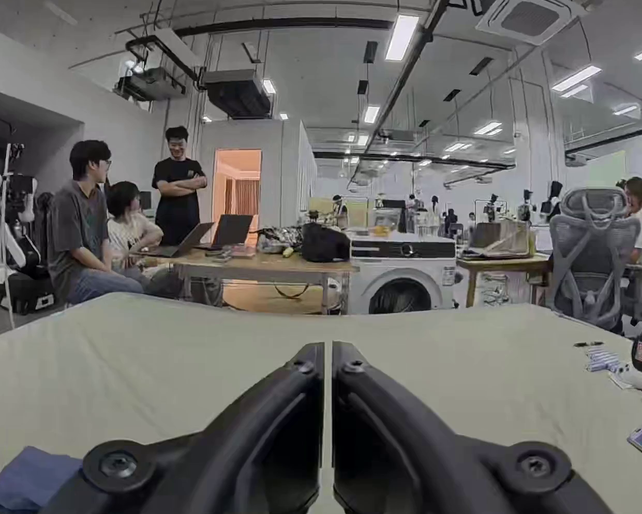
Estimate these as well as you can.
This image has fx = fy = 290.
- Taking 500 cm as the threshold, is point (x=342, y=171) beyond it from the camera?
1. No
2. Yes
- 2
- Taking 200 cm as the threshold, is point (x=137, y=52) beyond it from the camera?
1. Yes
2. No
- 1
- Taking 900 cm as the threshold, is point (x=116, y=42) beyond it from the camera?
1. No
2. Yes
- 1
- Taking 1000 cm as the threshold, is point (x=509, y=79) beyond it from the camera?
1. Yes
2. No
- 2
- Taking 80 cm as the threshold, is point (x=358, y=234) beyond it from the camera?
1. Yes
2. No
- 1
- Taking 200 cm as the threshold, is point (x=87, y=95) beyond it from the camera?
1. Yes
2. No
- 1
